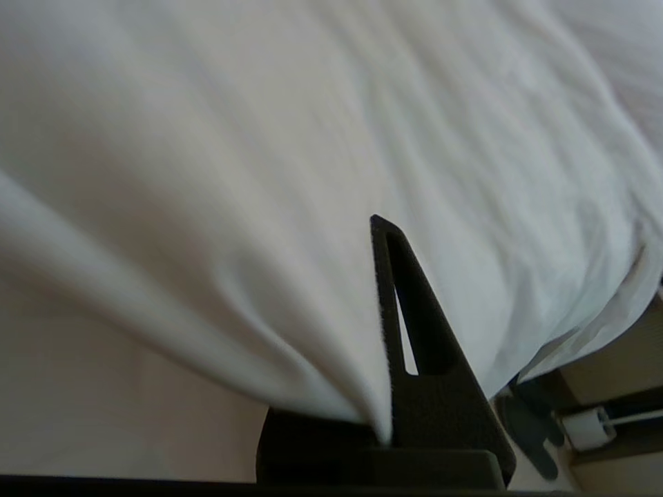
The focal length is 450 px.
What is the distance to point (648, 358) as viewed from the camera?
155.4 centimetres

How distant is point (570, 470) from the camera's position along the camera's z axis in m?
1.723

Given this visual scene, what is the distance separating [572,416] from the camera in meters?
1.742

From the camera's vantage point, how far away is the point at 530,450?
63.21 inches

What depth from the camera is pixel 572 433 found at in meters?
1.753

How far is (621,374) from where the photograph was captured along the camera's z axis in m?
1.626

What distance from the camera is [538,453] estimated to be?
1630 millimetres

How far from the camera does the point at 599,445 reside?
1.694 m

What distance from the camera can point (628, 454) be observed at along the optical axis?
63.65 inches
